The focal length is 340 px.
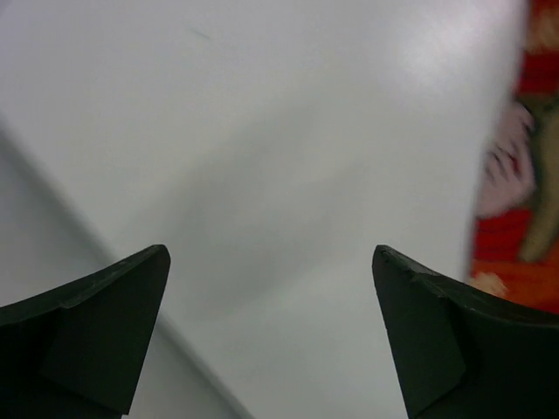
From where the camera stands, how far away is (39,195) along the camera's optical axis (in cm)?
38.7

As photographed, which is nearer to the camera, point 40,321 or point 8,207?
point 40,321

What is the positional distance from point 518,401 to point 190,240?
0.322 meters

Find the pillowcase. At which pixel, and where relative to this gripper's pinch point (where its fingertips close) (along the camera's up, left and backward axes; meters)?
(520, 175), offset (0.046, -0.184, -0.103)

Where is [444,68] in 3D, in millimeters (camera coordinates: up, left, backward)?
(111, -123, -257)

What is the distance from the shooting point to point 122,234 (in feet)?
1.211

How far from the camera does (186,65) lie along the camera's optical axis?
0.295 meters

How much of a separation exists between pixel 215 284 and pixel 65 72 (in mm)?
254

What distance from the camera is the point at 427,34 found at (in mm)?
251

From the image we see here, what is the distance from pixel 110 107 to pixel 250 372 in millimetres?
323

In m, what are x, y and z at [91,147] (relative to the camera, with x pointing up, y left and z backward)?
(0.067, 0.193, -0.342)

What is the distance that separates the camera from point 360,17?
0.843 ft

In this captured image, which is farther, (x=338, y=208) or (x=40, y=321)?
(x=338, y=208)

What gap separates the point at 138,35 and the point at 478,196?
32.2 centimetres

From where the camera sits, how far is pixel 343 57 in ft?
0.879

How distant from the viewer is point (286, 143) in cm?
30.0

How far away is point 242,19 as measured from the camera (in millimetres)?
274
